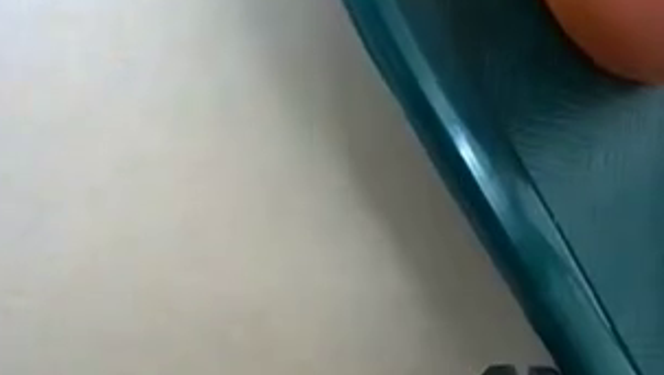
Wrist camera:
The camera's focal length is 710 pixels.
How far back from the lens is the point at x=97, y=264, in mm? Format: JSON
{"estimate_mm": 106}
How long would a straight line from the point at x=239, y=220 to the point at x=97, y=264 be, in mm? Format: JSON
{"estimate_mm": 21}
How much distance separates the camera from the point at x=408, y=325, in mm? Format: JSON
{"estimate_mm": 121}
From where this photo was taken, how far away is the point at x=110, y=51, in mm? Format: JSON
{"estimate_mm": 109}
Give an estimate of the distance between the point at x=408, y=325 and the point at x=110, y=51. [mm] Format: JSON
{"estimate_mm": 62}
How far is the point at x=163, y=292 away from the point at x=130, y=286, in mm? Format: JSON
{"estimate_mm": 5}
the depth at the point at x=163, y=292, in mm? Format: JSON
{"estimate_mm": 108}
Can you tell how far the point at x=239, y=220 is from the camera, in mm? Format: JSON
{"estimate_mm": 114}
